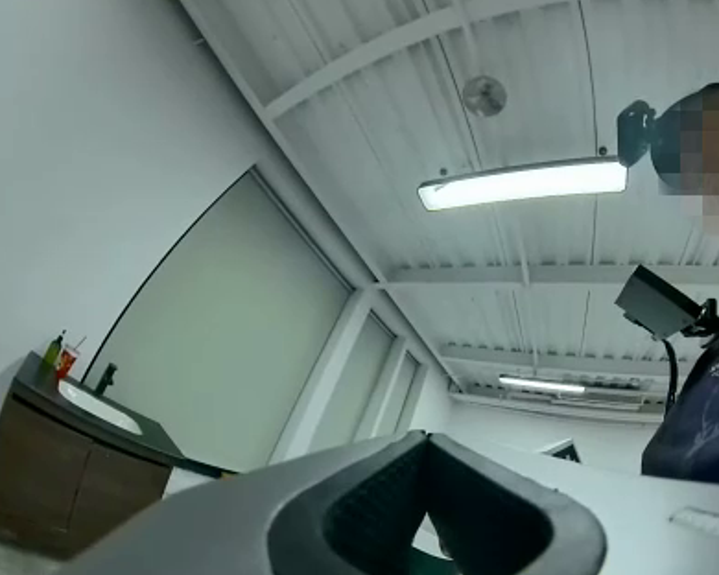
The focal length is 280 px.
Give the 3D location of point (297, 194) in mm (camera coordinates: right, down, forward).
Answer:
(-499, -730, 2190)

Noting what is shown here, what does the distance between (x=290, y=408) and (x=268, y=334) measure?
0.678m

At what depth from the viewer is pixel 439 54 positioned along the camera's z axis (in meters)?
1.171

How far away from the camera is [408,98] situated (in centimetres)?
144.9

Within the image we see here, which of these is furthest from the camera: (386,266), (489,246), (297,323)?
(386,266)

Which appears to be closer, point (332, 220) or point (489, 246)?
point (489, 246)

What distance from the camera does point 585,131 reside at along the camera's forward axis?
1.075 meters

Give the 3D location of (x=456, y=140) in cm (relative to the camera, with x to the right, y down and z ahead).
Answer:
(55.5, -90.8, 152.4)

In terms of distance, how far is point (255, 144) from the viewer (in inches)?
75.18

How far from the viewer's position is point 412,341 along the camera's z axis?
3.610m

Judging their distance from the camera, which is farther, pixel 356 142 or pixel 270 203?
pixel 270 203

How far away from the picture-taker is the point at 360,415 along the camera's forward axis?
9.951ft

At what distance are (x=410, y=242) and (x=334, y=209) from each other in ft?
2.356

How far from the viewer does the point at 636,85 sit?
0.749 meters

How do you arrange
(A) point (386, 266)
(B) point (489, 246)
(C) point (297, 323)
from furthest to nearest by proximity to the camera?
(A) point (386, 266) → (C) point (297, 323) → (B) point (489, 246)

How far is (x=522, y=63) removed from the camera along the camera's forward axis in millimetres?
1006

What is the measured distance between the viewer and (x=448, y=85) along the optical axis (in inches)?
50.49

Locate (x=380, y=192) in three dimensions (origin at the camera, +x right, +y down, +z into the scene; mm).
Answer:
(150, -747, 2142)

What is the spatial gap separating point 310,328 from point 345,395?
2.962ft

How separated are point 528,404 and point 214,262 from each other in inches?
174.78

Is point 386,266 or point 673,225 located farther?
point 386,266

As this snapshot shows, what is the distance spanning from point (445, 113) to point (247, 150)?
134.2 cm

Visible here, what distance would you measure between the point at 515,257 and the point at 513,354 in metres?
1.834
